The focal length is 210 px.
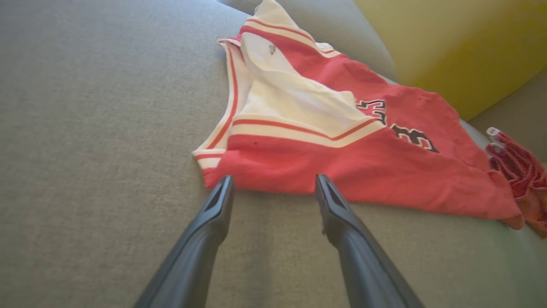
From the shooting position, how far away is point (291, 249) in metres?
0.14

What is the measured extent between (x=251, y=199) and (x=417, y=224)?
16.9 cm

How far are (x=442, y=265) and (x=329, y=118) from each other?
0.17m

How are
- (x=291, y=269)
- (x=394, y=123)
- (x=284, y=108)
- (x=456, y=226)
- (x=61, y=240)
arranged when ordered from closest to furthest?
1. (x=61, y=240)
2. (x=291, y=269)
3. (x=284, y=108)
4. (x=456, y=226)
5. (x=394, y=123)

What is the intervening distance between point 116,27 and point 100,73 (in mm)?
67

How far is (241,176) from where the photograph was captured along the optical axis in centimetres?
13.2

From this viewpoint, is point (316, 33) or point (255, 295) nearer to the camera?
point (255, 295)

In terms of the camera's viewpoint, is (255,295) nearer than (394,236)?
Yes

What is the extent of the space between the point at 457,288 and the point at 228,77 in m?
0.29

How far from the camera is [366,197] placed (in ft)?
0.59

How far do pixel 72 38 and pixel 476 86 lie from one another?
0.92 metres

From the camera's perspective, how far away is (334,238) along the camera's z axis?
83 millimetres

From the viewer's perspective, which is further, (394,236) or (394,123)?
(394,123)

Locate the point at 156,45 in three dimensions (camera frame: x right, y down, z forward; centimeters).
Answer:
(-10.5, -10.6, 18.4)

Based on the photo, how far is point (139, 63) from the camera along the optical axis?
16.4cm

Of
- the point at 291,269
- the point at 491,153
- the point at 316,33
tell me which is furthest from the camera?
the point at 316,33

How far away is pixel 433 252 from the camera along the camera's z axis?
7.59 inches

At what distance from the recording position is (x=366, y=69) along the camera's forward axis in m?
0.31

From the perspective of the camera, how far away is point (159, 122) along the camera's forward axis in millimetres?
143

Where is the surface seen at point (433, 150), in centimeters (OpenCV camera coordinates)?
(20.8, -1.6, 26.8)

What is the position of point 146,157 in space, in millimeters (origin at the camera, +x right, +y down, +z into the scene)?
(-79, -4, 128)

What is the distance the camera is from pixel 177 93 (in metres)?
0.16

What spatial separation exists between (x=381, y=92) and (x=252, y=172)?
264mm
